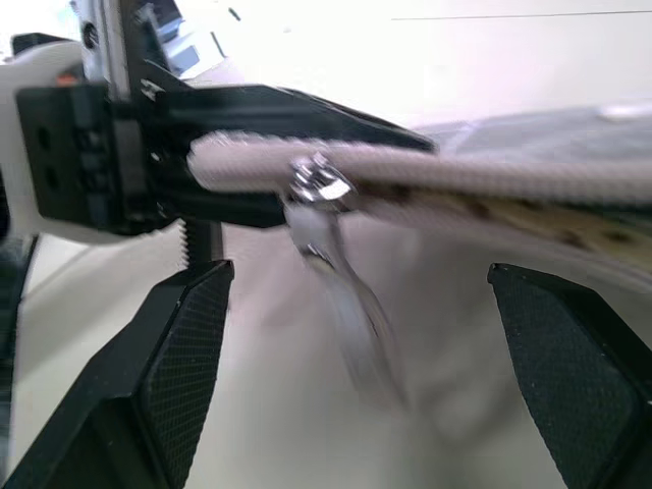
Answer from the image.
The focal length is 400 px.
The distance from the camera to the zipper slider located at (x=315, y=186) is 78 mm.
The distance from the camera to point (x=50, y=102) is 102 mm.
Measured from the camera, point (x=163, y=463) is 61 mm away.
